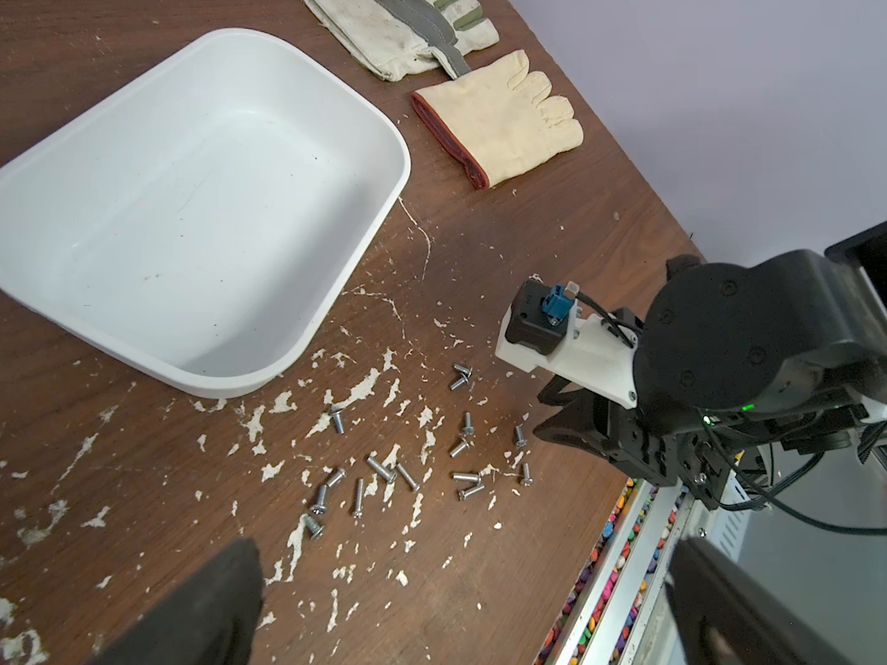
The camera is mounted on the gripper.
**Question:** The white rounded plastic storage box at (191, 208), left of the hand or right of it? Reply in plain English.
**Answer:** Looks like left.

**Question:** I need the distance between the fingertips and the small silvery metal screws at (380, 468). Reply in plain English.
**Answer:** approx 21cm

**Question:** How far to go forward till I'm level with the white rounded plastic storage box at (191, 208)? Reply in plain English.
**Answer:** Roughly 24cm ahead of the tips.

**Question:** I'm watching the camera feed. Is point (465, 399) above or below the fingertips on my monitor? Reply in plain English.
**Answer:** Point (465, 399) appears above the fingertips in the photo.

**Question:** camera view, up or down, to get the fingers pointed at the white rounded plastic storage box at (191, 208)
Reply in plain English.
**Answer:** Camera frame says up.

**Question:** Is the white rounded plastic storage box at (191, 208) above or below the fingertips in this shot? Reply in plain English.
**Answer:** In the shot, the white rounded plastic storage box at (191, 208) is above the fingertips.

